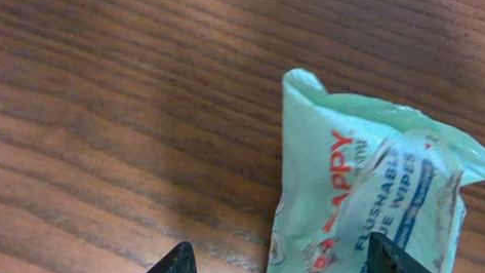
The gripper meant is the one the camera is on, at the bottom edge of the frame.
Q: how far do I still have to push forward to be even with the green packet
In mm, please.
A: 12 mm
Q: Move the end effector until it points at the green packet — how far in each direction, sideways and vertical? In mm, please.
A: 30 mm right, then 27 mm up
